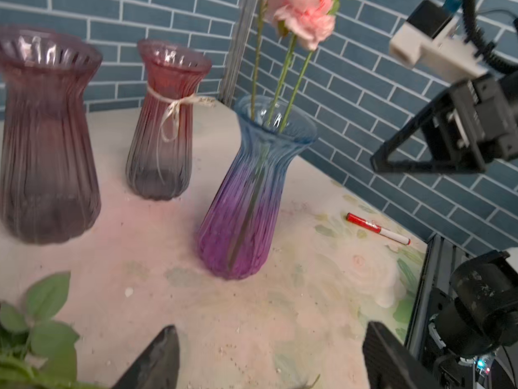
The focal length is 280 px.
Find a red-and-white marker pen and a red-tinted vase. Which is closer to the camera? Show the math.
Red-and-white marker pen: at (352, 217), depth ~ 61.4 cm
Red-tinted vase: at (41, 114), depth ~ 27.7 cm
Depths: 27.7 < 61.4
Closer: red-tinted vase
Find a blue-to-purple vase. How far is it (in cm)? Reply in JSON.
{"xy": [235, 234], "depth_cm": 36.4}
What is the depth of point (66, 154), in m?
0.311
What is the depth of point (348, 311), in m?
0.425
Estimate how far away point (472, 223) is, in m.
0.660
